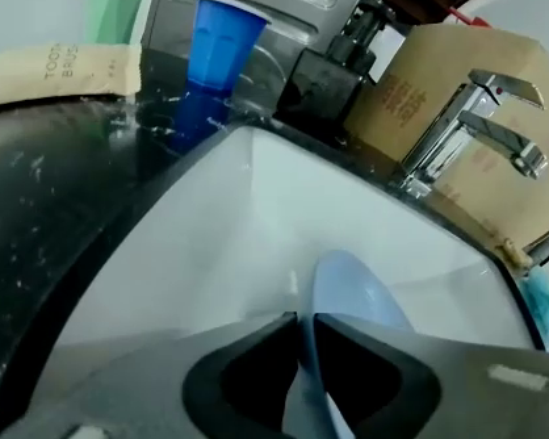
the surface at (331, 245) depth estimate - 9.7 inches.
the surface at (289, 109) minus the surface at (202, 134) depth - 2.8 inches.
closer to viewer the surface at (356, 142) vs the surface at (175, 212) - The surface at (175, 212).
